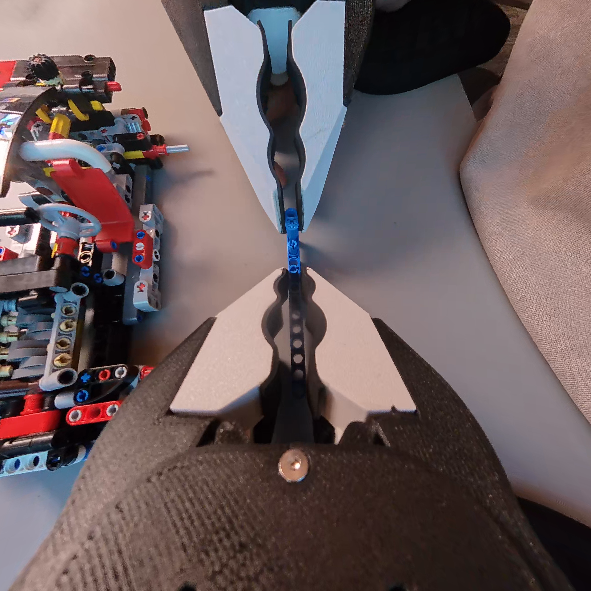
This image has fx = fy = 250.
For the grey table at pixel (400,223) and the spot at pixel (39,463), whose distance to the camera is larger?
The grey table at pixel (400,223) lies farther out.
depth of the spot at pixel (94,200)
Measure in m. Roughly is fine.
It's about 0.14 m away.
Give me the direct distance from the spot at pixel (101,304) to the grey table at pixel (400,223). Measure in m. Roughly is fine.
Close to 0.20 m.
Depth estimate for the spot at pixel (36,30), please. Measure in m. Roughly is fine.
The camera is 0.25 m from the spot at pixel (36,30).
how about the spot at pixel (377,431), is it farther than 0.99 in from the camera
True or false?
True
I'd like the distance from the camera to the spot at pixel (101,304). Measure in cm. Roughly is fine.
14 cm.
